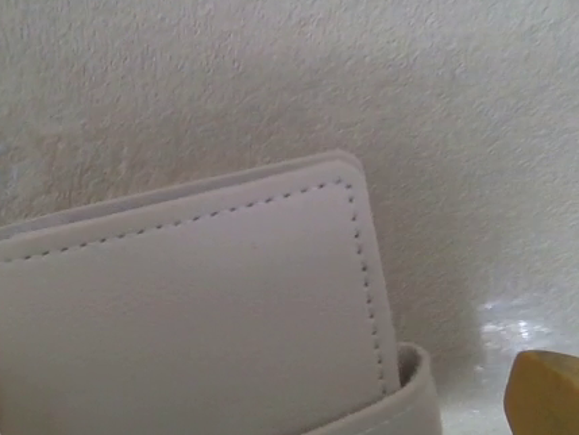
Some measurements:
Q1. In gripper coordinates, how is the card holder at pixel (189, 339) offset from the fingertips? Give it in centimetres.
A1. 0.8 centimetres left, 1.6 centimetres up, 0.8 centimetres back

